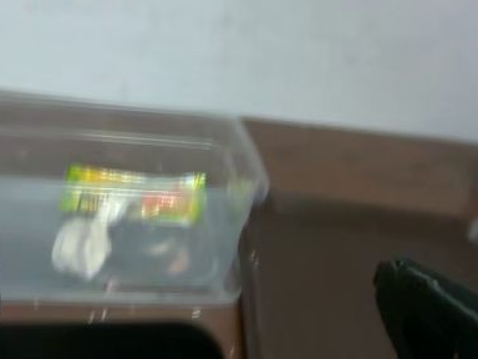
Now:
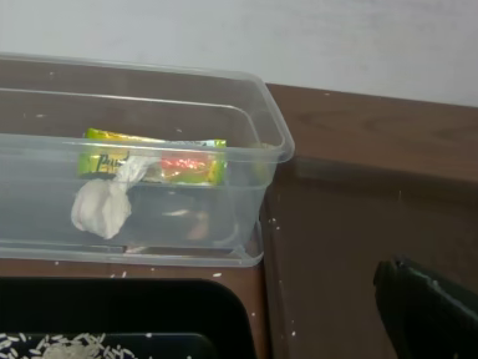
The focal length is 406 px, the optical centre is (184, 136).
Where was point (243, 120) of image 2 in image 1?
[221, 157]
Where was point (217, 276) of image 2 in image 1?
[196, 314]
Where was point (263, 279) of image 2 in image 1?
[241, 315]
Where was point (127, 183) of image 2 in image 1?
[108, 221]
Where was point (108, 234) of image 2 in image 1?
[89, 272]
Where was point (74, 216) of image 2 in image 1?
[54, 255]
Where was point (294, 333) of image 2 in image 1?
out of view
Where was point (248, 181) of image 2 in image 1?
[226, 216]
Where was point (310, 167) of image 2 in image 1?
[288, 202]
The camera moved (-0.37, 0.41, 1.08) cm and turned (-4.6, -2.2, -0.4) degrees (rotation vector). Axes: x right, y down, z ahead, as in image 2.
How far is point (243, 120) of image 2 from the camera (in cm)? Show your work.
Match in image 1: (221, 157)
Lens distortion: small
Corrected for the turn = (221, 157) rotated by (4.6, 2.2, 0.4) degrees = (237, 125)
Parallax in x = 237 - 243 = -6 px, too small to triangulate
Depth ~ 36.5 cm
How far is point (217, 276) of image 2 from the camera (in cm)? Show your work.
Match in image 1: (196, 314)
Lens distortion: small
Corrected for the turn = (196, 314) rotated by (4.6, 2.2, 0.4) degrees = (210, 277)
Parallax in x = 210 - 217 = -7 px, too small to triangulate
Depth ~ 30.0 cm
